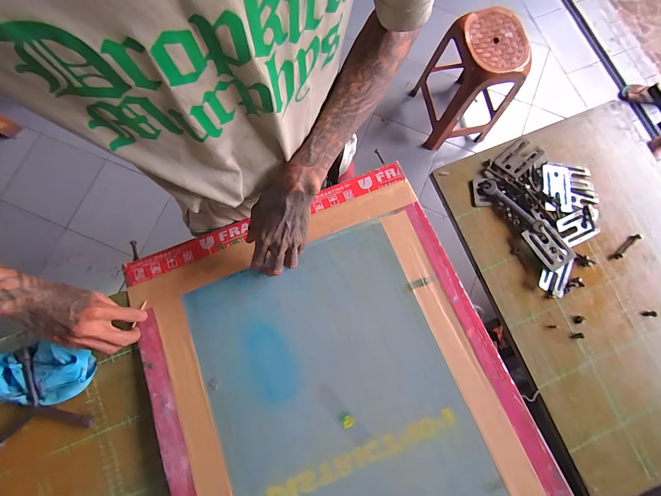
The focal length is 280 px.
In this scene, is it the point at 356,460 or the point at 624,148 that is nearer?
the point at 356,460

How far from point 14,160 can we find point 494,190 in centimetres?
212.2

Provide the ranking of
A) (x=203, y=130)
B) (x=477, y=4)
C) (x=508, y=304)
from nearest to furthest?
(x=203, y=130), (x=508, y=304), (x=477, y=4)

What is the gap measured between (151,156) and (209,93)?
0.105 meters

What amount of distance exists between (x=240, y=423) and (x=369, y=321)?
0.794ft

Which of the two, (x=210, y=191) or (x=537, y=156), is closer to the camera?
(x=210, y=191)

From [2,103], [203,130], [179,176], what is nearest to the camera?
[203,130]

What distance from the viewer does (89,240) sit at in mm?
1344

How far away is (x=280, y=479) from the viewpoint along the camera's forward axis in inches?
15.47

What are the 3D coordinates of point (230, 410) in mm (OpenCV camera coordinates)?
(-149, 241, 421)

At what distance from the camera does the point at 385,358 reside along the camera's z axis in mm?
437

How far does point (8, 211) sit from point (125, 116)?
1.775 meters

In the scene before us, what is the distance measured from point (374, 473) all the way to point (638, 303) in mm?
516

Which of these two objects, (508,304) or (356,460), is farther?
(508,304)

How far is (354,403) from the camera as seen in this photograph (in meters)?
0.424

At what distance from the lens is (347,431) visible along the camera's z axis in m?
0.413

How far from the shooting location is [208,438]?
1.364 ft

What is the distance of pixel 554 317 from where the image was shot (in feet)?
1.512

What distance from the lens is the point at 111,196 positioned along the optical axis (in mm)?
1446

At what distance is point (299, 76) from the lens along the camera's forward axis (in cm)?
27.2

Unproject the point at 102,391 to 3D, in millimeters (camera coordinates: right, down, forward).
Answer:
(-360, 226, 445)

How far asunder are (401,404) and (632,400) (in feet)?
1.195

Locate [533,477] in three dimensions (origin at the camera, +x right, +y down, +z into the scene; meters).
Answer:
(0.278, 0.314, 0.388)
